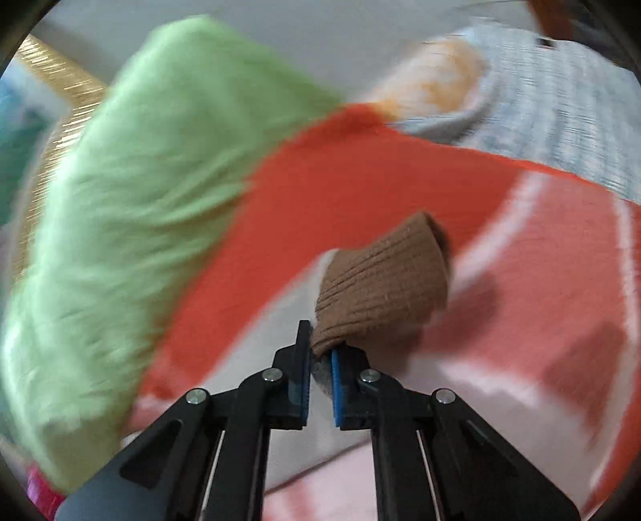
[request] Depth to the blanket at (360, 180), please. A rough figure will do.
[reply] About 21 cm.
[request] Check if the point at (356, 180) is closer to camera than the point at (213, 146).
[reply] Yep.
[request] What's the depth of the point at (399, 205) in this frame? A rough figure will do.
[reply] About 18 cm.
